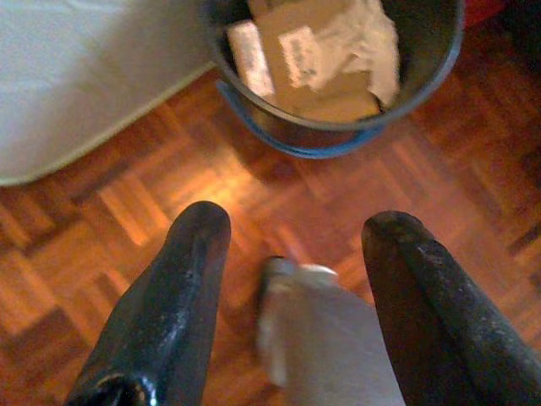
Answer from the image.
Operator: Between the parquet floor at <101, 220> and pixel <352, 162>, how far is it?
Robot: About 502 mm.
Operator: Between pixel <43, 35> and pixel <133, 204>, how far is it?
Robot: About 352 mm.
Operator: Between pixel <13, 32> and pixel <447, 314>, how far is it?
Robot: About 446 mm.
Operator: Between pixel <90, 109> and pixel <245, 312>, how far is it?
Robot: About 442 mm.
Operator: Does the parquet floor at <101, 220> lie beyond 1400 mm of the camera? (Y/N)
Robot: N.
